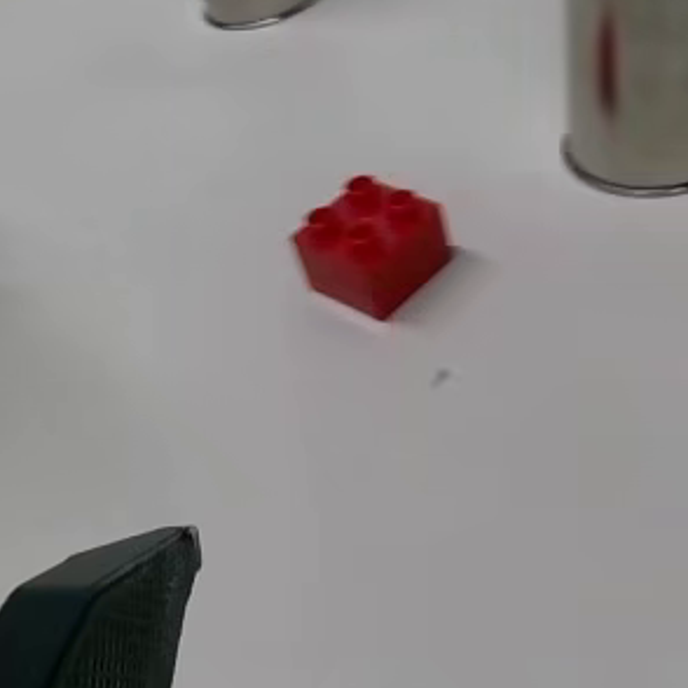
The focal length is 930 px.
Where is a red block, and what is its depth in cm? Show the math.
Location: (373, 244)
Opposite edges: (319, 291), (424, 198)
Apparent size = √((424 - 319)² + (291 - 198)²) = 140 px
Real size ≈ 3.9 cm
Depth = focal length · real size / apparent size = 930 · 3.9 / 140 = 25.9 cm
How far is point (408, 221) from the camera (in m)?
0.249
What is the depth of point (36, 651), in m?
0.068
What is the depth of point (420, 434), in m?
0.223
